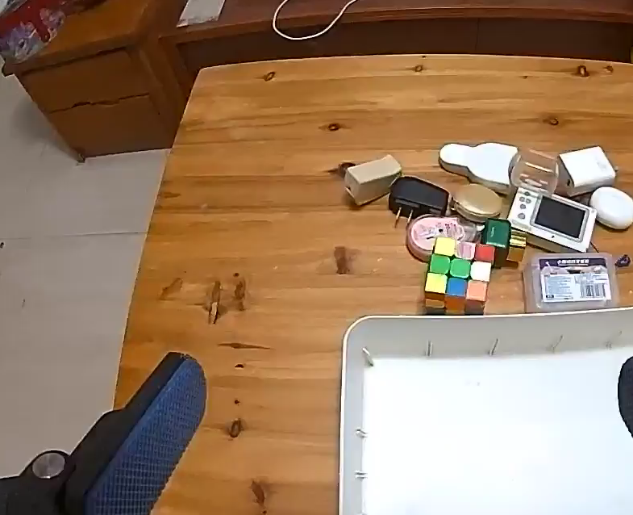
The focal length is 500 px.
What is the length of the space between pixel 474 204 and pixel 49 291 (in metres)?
1.282

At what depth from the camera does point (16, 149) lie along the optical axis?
1.645 meters

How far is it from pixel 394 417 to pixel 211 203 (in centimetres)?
30.4

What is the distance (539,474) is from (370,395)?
165 millimetres

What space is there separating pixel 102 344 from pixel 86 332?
67mm

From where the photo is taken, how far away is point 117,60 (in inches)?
44.90

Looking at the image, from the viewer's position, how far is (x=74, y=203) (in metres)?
1.449

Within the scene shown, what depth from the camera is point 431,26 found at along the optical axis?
112.5cm

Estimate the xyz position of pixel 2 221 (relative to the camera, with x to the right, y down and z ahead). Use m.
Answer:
(-1.116, -0.096, 1.487)

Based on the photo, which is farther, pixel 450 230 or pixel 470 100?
pixel 470 100

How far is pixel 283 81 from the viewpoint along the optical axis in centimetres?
62.4

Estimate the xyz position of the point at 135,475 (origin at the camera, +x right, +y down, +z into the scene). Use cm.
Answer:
(-3.7, 4.2, 8.6)

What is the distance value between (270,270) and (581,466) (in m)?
0.350

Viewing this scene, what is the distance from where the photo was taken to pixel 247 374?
0.457 meters

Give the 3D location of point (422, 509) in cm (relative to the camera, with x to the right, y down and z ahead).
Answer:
(8.0, 21.4, 37.3)

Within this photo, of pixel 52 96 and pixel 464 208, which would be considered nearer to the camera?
pixel 464 208

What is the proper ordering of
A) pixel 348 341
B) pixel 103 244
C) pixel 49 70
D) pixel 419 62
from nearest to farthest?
pixel 348 341, pixel 419 62, pixel 49 70, pixel 103 244

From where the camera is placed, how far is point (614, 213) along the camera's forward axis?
0.441m

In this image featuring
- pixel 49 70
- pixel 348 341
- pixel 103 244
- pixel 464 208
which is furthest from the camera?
pixel 103 244

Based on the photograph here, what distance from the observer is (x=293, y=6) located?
1159mm

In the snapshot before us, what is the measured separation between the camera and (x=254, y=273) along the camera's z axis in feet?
1.654

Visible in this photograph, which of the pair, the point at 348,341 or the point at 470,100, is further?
the point at 470,100

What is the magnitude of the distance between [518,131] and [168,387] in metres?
0.532
